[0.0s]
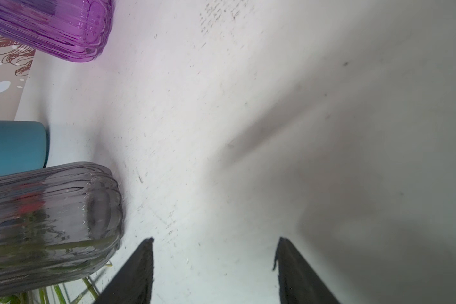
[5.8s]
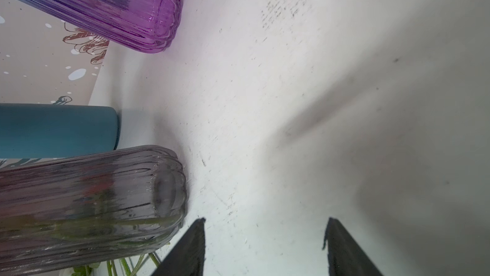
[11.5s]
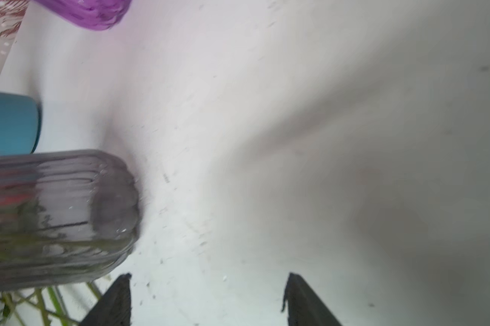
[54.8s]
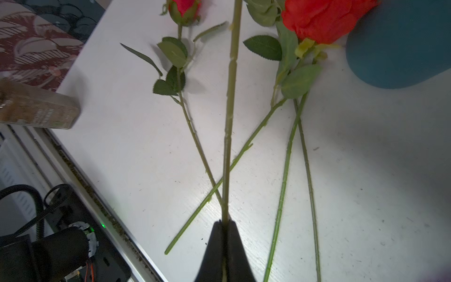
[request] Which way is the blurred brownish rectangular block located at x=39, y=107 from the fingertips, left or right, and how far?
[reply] 287 mm left
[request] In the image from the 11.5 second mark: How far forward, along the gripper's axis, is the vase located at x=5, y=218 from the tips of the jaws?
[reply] 64 mm
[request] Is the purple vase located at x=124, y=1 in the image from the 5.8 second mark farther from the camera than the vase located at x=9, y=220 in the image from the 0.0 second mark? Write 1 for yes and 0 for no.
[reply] 1
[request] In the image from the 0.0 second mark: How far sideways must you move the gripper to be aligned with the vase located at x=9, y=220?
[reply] 162 mm left
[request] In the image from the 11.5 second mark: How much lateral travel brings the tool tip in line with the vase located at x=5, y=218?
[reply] 129 mm left
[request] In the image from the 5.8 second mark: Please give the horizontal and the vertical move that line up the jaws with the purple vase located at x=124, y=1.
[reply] 159 mm left, then 84 mm up
